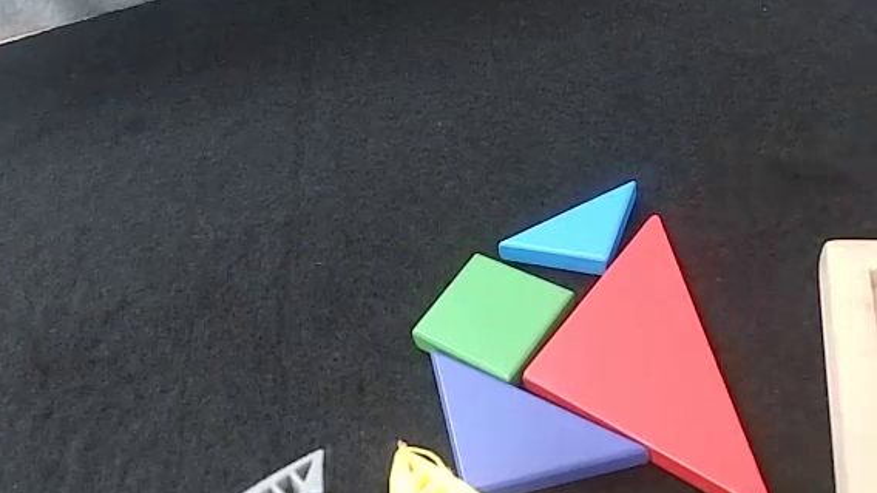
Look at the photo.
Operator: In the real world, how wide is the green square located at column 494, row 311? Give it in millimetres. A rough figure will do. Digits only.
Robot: 34
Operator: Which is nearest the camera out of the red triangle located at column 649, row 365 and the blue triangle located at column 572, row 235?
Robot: red triangle
